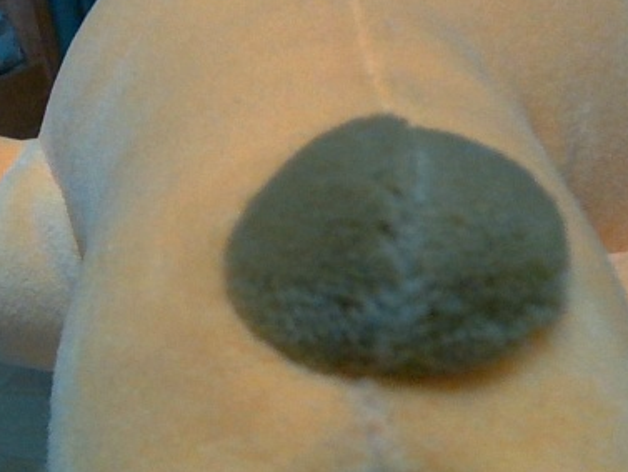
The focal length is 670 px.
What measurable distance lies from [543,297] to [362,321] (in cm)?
2.2

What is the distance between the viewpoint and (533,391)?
0.070 m

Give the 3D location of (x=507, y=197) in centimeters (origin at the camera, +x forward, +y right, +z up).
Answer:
(7.9, 2.2, 0.4)

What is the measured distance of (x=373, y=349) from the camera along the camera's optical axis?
6.6cm

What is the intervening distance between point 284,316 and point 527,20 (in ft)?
0.186

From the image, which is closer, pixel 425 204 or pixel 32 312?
pixel 425 204

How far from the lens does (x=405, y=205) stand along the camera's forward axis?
0.070m

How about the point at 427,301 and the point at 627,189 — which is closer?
the point at 427,301

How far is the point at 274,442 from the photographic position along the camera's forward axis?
6.2 cm

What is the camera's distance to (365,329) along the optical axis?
0.065 m

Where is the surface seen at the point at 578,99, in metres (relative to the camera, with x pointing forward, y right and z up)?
(0.098, 0.038, 0.020)

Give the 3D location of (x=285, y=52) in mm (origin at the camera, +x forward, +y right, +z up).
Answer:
(74, -3, 20)

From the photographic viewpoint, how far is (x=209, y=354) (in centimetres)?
6.8

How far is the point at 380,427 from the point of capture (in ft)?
0.206

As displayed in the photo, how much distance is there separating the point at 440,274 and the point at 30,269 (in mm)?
67

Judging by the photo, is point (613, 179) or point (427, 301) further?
point (613, 179)

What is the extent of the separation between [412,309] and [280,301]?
0.013 m

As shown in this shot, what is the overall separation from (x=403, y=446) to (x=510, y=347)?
0.055 ft

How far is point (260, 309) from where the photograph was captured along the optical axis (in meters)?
0.069

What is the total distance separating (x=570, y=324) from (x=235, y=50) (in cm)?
4.8

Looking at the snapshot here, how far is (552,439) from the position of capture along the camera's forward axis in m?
0.067
